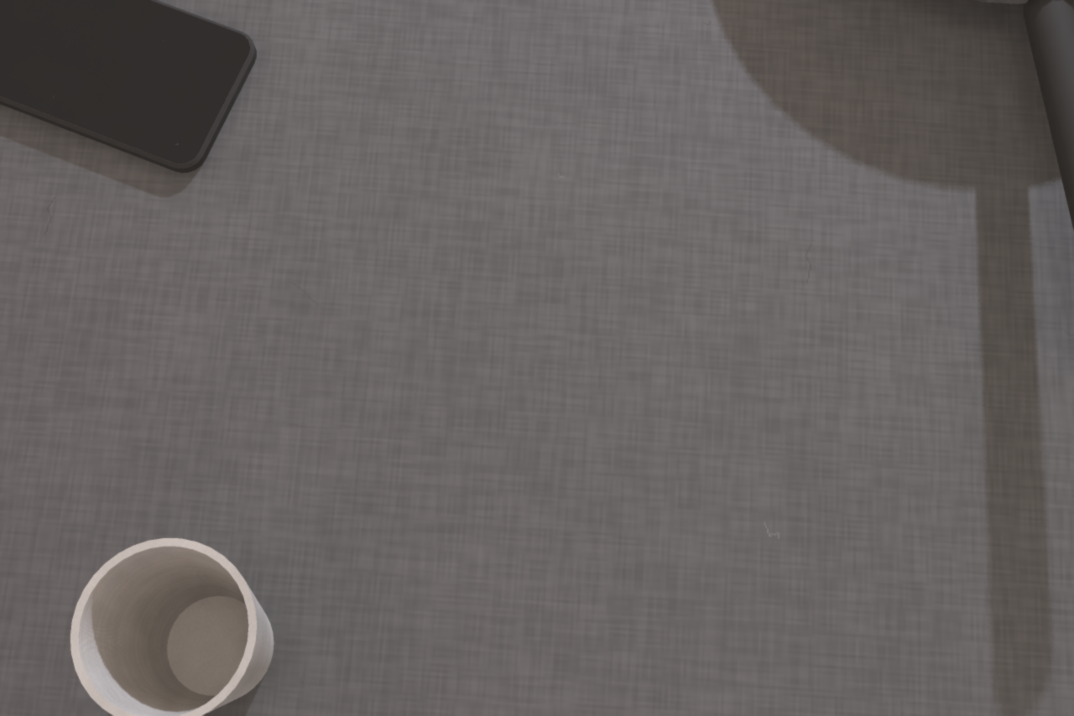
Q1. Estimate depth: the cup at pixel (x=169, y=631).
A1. 57.9 cm.

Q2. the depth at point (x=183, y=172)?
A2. 63.9 cm.

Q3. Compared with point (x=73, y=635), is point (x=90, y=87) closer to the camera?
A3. No.

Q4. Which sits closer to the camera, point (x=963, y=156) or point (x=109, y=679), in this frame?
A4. Point (x=109, y=679).

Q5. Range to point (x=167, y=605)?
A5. 56.5 cm.

